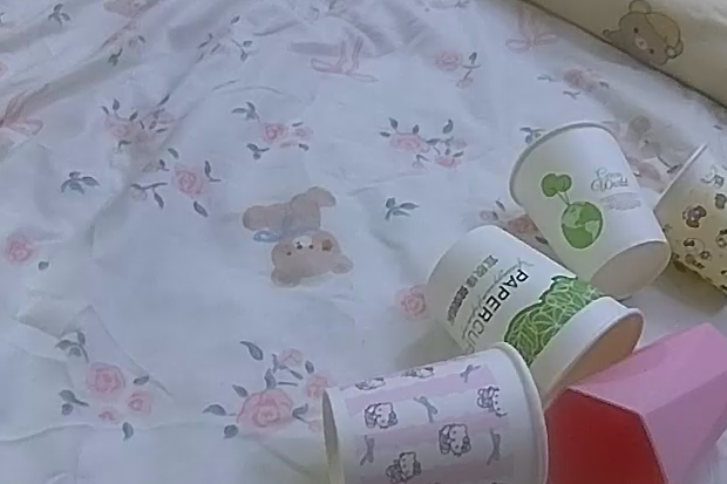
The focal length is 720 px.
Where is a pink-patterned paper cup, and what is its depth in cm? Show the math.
Pixel: (446, 441)
Edge pixels: (327, 451), (544, 426)
Size in pixels = √((544 − 327)² + (451 − 426)²) = 218 px
Physical size ≈ 7.7 cm
Depth = focal length × physical size / size in pixels = 720 × 7.7 / 218 = 25.4 cm
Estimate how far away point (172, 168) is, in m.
0.40
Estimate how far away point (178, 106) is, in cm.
44.2
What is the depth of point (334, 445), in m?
0.25
